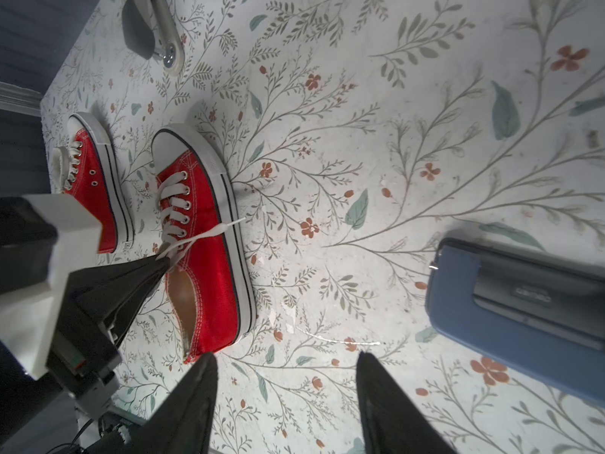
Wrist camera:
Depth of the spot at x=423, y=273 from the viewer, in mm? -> 198 mm
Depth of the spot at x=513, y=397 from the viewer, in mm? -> 177 mm
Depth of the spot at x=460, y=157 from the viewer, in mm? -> 181 mm
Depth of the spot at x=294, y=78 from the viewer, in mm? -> 244 mm
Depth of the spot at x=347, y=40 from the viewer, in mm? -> 215 mm
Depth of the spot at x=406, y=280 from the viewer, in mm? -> 205 mm
